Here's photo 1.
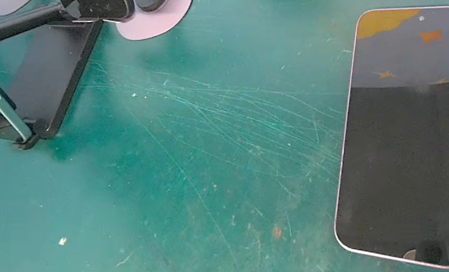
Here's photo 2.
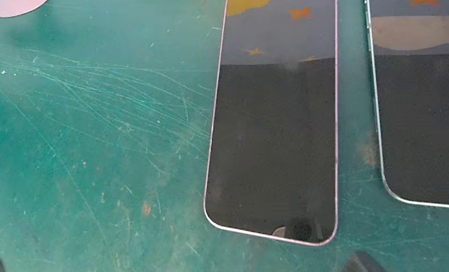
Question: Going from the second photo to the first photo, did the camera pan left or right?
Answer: left

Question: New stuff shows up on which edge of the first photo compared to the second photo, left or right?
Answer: left

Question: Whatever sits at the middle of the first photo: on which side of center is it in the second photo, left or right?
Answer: left

